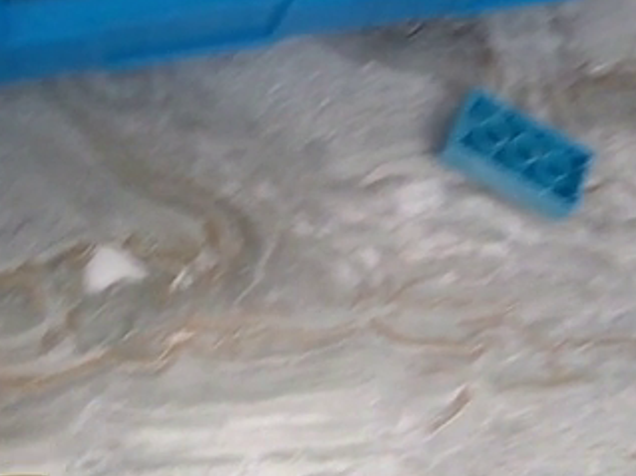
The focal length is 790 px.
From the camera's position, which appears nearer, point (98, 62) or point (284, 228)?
point (98, 62)

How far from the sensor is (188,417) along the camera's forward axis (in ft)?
0.979

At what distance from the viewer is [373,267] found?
331 millimetres

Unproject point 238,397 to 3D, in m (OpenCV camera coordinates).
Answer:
(-0.030, 0.061, 0.305)

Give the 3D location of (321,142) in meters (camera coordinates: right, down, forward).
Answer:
(0.002, -0.041, 0.339)

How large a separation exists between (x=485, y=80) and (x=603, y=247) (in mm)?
97

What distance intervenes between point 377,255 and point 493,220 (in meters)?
0.059

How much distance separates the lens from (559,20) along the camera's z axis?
0.387m

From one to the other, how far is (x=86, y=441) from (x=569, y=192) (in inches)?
8.73

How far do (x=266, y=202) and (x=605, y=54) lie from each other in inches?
7.70

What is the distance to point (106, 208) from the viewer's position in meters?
0.310

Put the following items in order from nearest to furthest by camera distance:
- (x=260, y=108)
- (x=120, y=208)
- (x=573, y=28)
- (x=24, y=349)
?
(x=24, y=349)
(x=120, y=208)
(x=260, y=108)
(x=573, y=28)

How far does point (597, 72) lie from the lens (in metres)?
0.384

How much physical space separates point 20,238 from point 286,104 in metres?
0.120

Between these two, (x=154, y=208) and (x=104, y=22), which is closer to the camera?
(x=104, y=22)

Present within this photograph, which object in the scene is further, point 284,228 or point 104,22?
point 284,228

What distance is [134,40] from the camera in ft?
0.941

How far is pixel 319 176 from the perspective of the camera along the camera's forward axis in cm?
33.5

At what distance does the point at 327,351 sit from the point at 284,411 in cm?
2.9

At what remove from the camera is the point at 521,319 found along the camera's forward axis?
0.342m

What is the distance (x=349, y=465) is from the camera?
308 millimetres

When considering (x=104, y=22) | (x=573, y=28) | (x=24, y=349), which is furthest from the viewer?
(x=573, y=28)

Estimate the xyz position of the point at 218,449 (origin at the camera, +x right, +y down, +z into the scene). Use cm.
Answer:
(-3.7, 7.9, 29.8)
